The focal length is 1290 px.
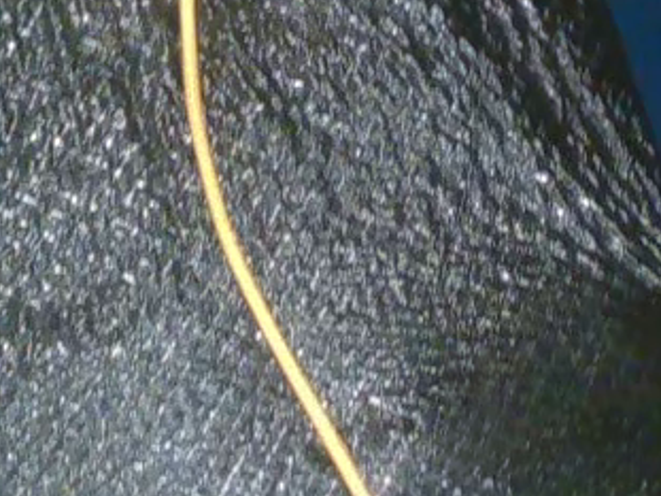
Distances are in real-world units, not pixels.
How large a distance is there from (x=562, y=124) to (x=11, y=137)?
0.22 meters

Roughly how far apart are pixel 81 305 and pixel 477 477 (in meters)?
0.16

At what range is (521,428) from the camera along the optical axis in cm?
49.0

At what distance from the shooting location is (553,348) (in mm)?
505

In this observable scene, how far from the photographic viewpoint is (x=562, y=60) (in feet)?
1.80

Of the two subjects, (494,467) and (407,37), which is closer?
(494,467)

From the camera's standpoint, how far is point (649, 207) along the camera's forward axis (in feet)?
1.74

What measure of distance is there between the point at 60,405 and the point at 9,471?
0.097 ft

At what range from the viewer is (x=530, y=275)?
516mm

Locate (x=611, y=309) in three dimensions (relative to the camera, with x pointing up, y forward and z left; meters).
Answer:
(-0.025, 0.513, -0.112)

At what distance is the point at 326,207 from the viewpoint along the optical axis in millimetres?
521

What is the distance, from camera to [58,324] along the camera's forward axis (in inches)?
19.49

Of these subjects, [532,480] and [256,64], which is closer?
[532,480]

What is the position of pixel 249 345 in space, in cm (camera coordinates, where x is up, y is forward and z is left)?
(-3.8, 49.8, 3.1)

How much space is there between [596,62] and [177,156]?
181mm

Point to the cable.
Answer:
(273,328)

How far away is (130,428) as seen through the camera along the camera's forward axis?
482 millimetres
